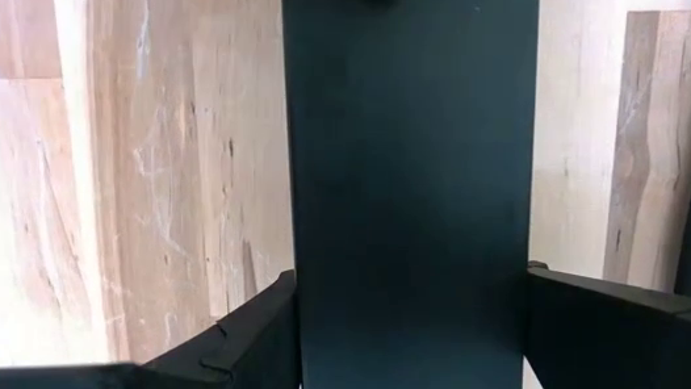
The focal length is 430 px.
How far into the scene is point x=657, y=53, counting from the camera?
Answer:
13 cm
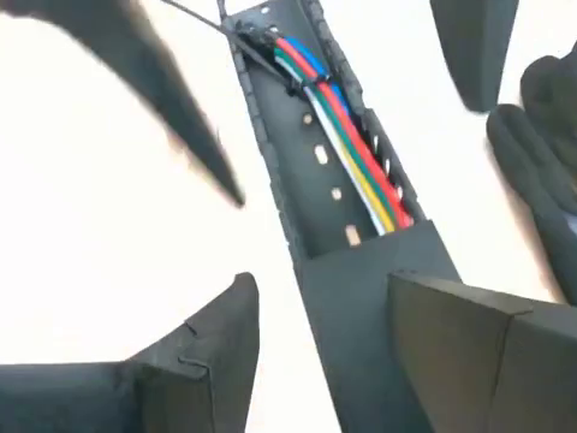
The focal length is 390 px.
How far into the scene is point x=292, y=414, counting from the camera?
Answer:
16 cm
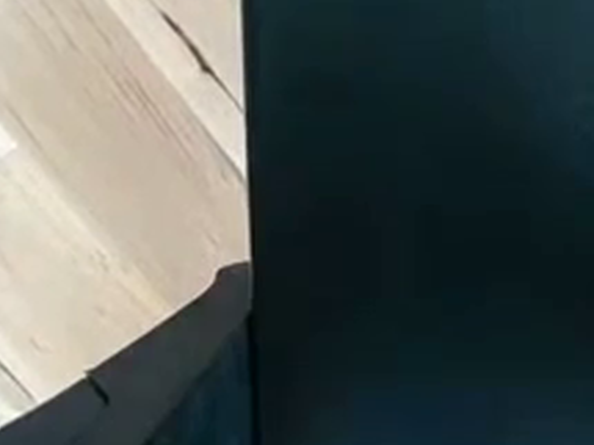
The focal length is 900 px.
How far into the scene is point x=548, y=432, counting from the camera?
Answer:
9 cm
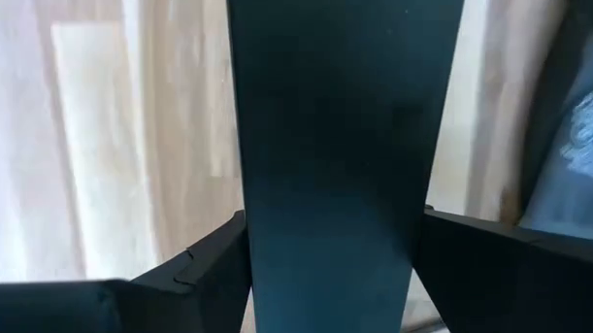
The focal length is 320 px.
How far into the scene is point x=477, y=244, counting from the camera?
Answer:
7 cm
